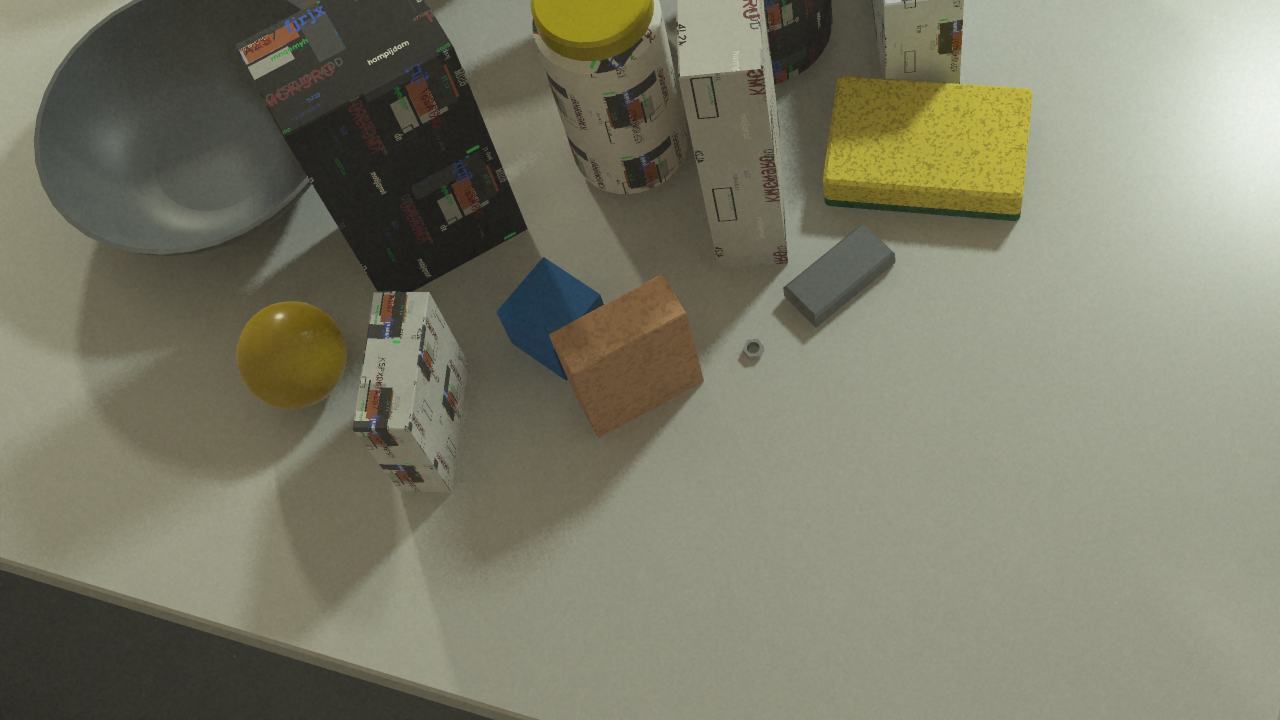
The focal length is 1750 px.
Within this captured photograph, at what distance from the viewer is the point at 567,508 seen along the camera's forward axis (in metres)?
0.89

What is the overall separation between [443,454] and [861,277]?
234 millimetres

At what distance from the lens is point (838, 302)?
0.91 meters

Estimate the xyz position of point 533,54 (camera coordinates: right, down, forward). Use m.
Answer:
(-0.061, -0.176, 1.011)

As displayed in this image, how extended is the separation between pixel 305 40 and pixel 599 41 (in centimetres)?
13.8

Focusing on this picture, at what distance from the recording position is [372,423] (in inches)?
32.69

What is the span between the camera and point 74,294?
986 millimetres

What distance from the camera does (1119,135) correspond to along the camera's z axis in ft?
3.07

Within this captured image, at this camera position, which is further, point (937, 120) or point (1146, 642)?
point (937, 120)

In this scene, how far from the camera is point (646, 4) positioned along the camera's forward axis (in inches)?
33.06

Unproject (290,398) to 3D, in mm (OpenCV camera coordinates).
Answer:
(-180, 20, 901)

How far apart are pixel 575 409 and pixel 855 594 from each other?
0.575ft

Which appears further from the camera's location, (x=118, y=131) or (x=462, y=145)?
(x=118, y=131)

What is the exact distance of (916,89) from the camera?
3.067 ft

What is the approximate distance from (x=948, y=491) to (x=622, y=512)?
0.536 ft

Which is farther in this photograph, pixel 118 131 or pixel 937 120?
pixel 118 131

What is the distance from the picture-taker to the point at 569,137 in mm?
932
